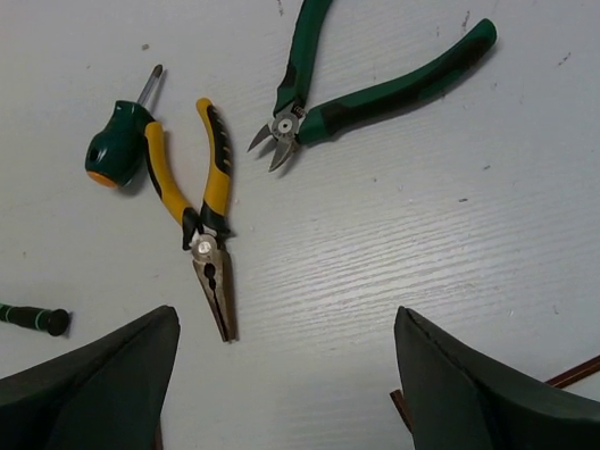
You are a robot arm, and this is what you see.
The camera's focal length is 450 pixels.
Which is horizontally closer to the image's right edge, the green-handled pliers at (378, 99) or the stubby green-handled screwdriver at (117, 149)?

The green-handled pliers.

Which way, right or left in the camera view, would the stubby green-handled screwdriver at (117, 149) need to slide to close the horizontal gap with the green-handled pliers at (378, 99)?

Right.

